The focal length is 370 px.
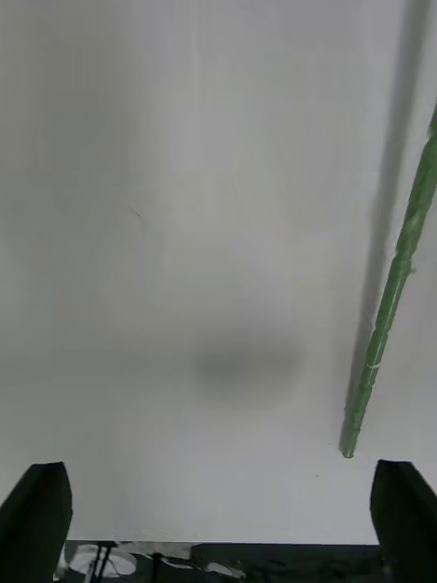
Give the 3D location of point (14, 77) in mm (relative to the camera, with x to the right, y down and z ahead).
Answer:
(-52, -54, 92)

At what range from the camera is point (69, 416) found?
17.8 centimetres

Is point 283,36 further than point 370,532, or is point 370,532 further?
point 370,532

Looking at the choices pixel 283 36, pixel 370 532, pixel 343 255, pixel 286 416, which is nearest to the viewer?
pixel 283 36

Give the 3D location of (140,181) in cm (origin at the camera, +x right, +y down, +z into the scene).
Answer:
(-2.3, -3.2, 10.7)

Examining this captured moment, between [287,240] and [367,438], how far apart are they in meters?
0.122

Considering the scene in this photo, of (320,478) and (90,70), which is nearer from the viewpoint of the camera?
(90,70)

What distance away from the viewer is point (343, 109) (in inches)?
3.70

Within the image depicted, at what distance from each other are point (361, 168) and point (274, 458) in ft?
0.508

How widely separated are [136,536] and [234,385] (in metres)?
0.188

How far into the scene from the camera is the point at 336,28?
0.084m

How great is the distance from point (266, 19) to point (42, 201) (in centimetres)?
7.9

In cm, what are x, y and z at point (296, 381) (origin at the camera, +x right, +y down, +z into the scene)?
(3.4, 3.9, 15.8)

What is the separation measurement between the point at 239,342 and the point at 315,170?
0.071m

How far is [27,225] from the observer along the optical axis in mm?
116

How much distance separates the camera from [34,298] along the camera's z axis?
134 mm

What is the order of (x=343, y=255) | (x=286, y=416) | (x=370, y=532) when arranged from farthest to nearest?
1. (x=370, y=532)
2. (x=286, y=416)
3. (x=343, y=255)

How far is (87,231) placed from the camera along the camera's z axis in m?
0.117

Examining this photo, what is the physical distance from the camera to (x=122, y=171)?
0.344ft

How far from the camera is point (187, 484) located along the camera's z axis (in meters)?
0.215

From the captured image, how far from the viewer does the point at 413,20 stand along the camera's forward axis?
0.272 feet

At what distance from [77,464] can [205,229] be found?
16.7 cm
